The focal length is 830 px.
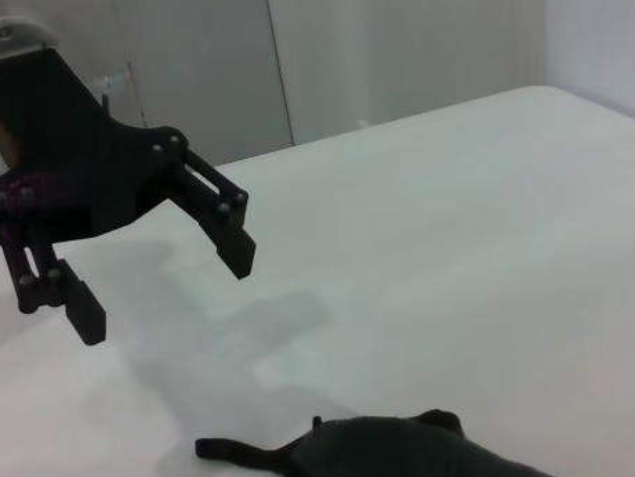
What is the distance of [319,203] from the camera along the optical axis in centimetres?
67.3

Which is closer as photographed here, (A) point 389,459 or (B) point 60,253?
(A) point 389,459

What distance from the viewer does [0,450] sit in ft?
1.494

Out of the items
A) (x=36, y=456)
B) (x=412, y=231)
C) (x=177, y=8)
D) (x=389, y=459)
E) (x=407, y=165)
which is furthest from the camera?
(x=177, y=8)

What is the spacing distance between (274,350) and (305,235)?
0.144 m

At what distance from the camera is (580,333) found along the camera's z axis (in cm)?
48.0

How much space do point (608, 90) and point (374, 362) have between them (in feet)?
1.416

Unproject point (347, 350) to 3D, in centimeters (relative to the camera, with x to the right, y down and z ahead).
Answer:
(1.8, 6.6, 49.3)

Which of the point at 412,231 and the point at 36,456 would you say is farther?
the point at 412,231

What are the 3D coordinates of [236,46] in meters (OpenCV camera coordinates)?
(-0.196, -0.466, 2.036)

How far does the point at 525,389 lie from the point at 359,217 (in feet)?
0.775

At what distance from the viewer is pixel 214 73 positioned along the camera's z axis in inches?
80.43

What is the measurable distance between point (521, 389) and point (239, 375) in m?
0.159

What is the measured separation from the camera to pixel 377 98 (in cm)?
159.7

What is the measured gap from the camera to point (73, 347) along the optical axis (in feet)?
1.755

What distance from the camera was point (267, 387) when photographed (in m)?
0.473

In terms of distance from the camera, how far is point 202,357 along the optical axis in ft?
1.665

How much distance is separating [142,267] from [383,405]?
247mm

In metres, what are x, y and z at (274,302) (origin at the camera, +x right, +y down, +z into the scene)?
(-0.029, 0.042, 0.552)

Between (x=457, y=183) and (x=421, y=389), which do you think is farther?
(x=457, y=183)

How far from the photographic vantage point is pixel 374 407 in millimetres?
446

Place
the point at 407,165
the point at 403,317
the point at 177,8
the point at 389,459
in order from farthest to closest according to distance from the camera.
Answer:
the point at 177,8
the point at 407,165
the point at 403,317
the point at 389,459

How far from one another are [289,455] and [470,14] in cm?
93.6
